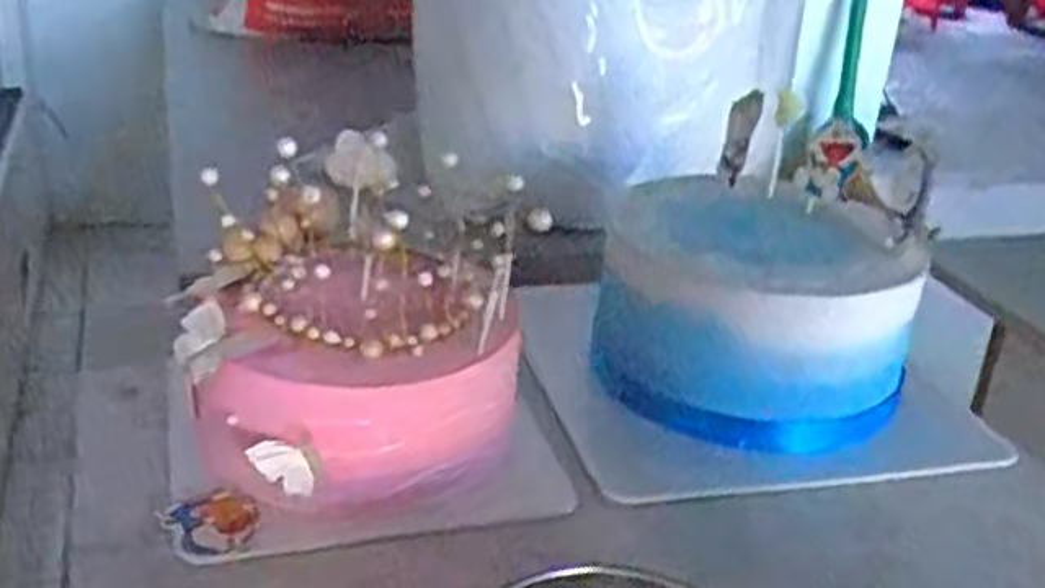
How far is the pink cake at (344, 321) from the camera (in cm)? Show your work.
Edge pixels: (344, 130), (344, 509)
Real span ≈ 21.8 cm
Span in pixels = 509 − 130 = 379 px
Focal length ≈ 1100 px
Distance = focal length × real span ÷ span in pixels = 1100 × 21.8 ÷ 379 = 63.3 cm
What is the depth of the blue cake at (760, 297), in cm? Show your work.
Edge pixels: (593, 318), (914, 316)
Real span ≈ 21.1 cm
Span in pixels = √((914 − 593)² + (318 − 316)²) = 321 px
Distance = focal length × real span ÷ span in pixels = 1100 × 21.1 ÷ 321 = 72.3 cm
